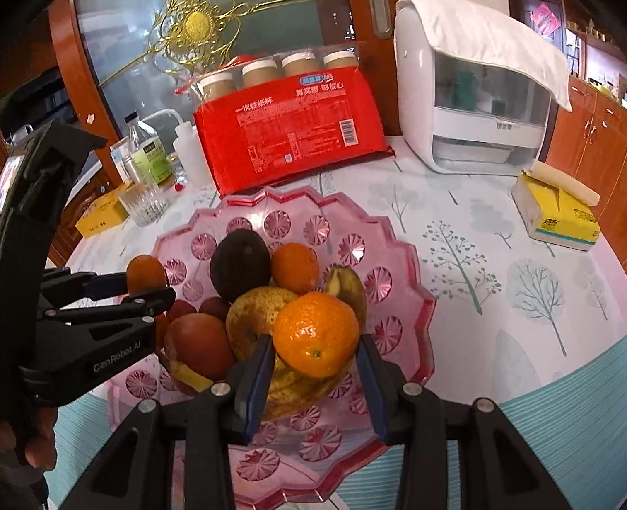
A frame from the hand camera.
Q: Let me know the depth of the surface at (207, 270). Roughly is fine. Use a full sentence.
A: From the viewpoint of this photo, the surface at (207, 270) is 0.25 m away.
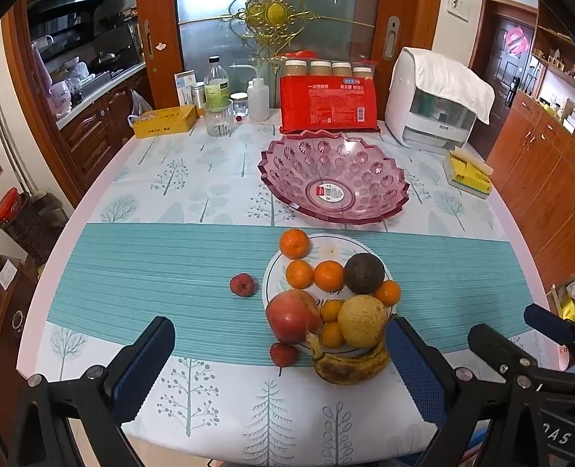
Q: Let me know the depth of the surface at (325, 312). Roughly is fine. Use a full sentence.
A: From the viewpoint of this photo, the surface at (325, 312) is 0.31 m away.
